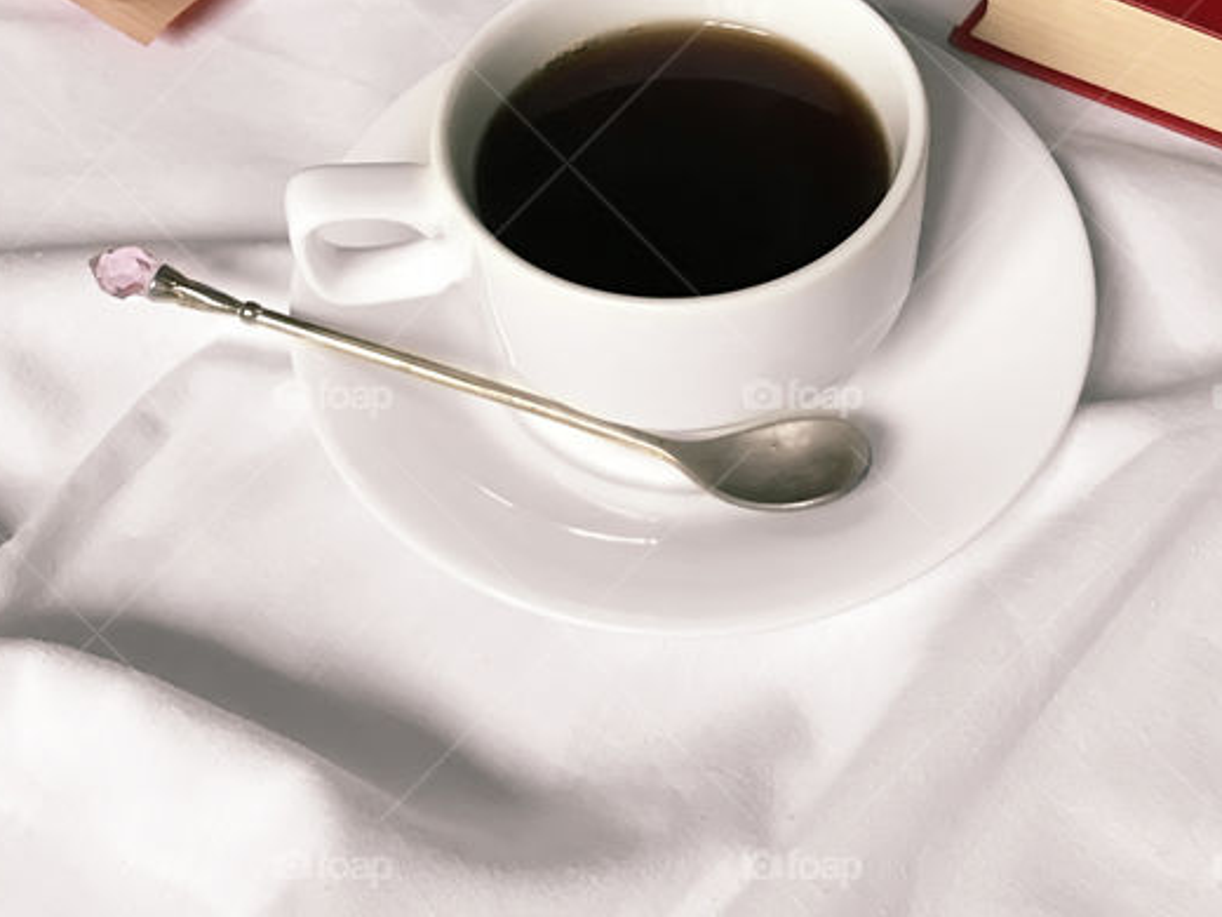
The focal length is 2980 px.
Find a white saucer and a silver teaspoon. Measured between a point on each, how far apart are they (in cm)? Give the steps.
White saucer: pixel (682, 537), depth ≈ 51.0 cm
Silver teaspoon: pixel (706, 459), depth ≈ 51.3 cm
Gap in the image plane ≈ 1.3 cm
Depth gap = 51.3 - 51.0 = 0.3 cm
Total distance = √(gap in the image plane² + depth gap²) = √(1.3² + 0.3²) = 1.3 cm
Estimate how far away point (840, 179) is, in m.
0.517
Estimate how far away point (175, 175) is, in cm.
60.0
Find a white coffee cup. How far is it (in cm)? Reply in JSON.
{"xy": [635, 330], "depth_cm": 48.5}
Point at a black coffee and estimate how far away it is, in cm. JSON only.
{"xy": [682, 161], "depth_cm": 52.3}
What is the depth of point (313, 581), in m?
0.533
